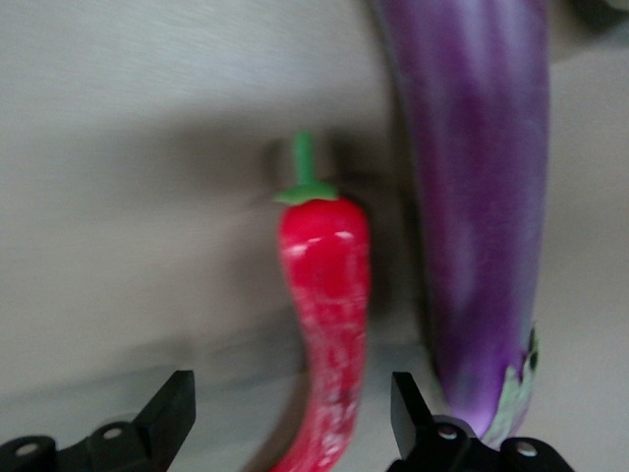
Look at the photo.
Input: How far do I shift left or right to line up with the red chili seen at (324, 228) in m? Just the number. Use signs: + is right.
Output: +0.013
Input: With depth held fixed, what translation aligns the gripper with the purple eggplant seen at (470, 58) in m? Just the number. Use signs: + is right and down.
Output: (+0.049, -0.114)
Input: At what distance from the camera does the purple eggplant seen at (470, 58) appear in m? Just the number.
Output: 0.096
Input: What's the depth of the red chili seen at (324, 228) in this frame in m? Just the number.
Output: 0.119
